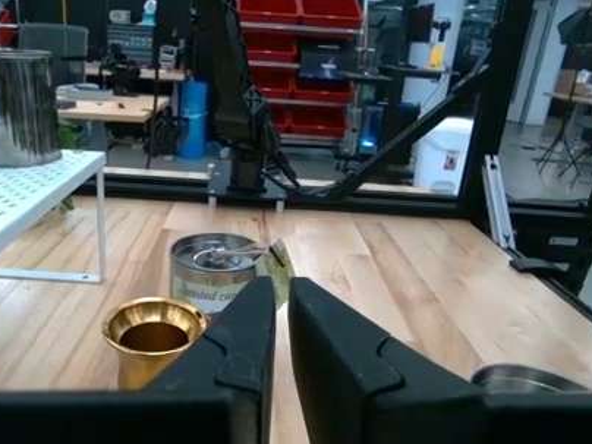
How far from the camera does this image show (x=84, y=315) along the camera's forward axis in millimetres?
419

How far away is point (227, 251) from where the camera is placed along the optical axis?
0.37m

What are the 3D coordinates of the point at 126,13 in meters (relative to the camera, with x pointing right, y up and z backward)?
(-1.623, 1.993, -4.358)

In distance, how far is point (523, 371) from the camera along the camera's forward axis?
0.866 feet

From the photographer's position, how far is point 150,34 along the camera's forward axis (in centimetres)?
445.3

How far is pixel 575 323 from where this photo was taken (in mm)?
517

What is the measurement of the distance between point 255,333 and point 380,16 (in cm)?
467.7

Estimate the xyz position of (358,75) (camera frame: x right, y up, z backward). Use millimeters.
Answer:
(473, 1147, -3789)

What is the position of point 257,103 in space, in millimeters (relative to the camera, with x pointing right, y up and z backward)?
(-59, 174, -695)

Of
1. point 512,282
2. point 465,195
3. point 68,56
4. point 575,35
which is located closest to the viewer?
point 512,282

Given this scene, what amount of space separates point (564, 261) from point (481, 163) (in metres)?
0.22

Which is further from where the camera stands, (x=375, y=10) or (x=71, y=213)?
(x=375, y=10)

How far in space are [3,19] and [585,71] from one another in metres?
5.06

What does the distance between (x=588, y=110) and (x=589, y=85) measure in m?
0.20

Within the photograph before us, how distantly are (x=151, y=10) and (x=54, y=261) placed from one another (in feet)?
14.93

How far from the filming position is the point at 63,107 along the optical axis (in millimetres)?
1981

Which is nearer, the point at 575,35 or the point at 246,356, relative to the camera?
the point at 246,356

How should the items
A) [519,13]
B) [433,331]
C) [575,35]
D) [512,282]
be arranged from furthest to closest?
[575,35] → [519,13] → [512,282] → [433,331]

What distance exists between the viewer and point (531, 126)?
4345 mm

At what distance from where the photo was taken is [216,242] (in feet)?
1.27

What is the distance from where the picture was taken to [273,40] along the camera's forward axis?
14.081 feet

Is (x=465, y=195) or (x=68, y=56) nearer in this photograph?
(x=465, y=195)

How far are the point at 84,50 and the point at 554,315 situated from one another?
3.13 metres
